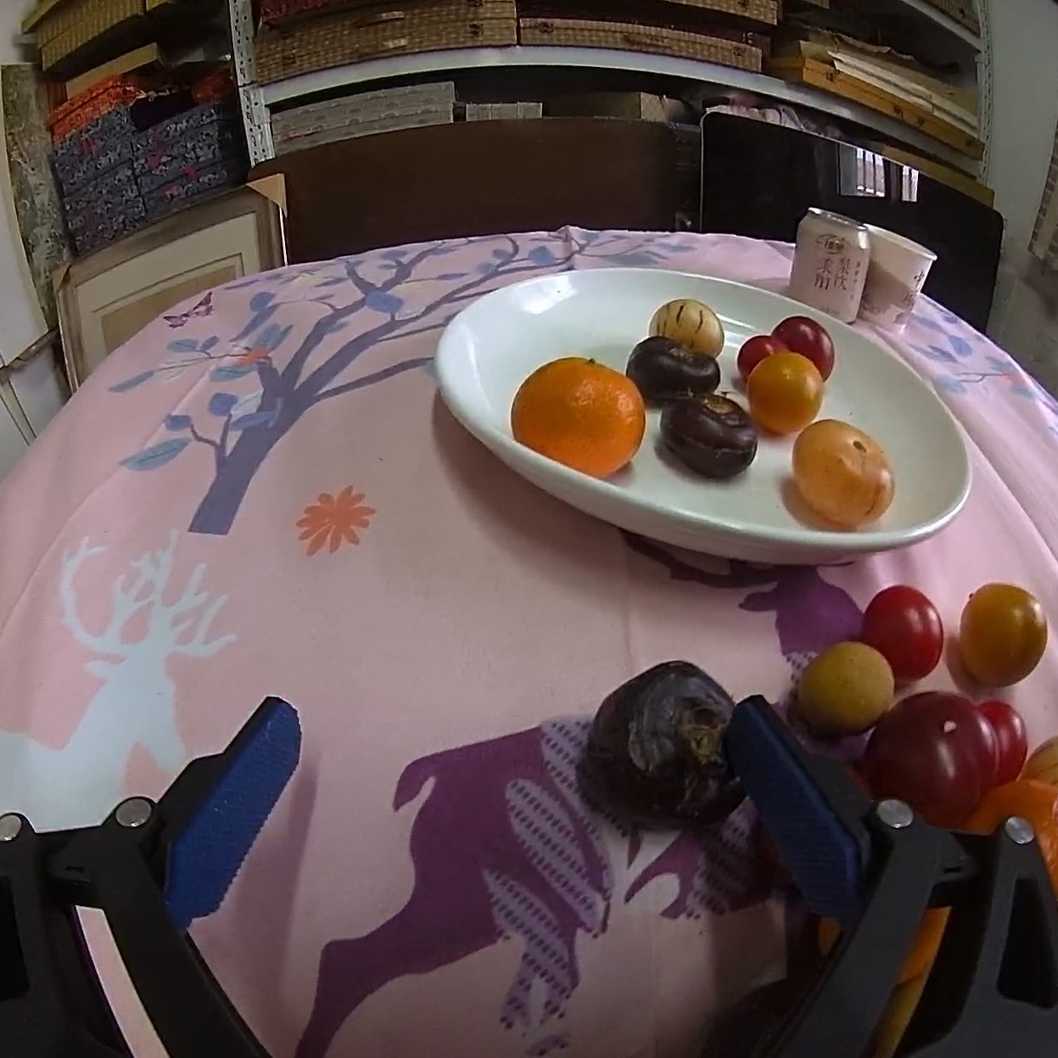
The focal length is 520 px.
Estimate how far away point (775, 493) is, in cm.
18.5
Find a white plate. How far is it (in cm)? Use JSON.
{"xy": [498, 333], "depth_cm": 24.7}
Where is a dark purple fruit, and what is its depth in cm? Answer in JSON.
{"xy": [710, 433], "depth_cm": 17.9}
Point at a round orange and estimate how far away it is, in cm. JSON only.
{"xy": [785, 391], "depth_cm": 19.3}
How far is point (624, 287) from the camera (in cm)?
29.3
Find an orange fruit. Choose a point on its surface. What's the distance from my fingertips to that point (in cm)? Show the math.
Where the fingertips would meet: at (510, 694), depth ≈ 13.1 cm
Orange fruit: at (578, 411), depth ≈ 16.4 cm
Forward = object depth − fingertip depth = 16.4 − 13.1 = 3.3 cm
Right of the fingertips ≈ 2.2 cm
Down from the fingertips ≈ -8.2 cm
Distance = √(forward² + right² + down²) = √(3.3² + 2.2² + (-8.2)²) = 9.1 cm
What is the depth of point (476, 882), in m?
0.108
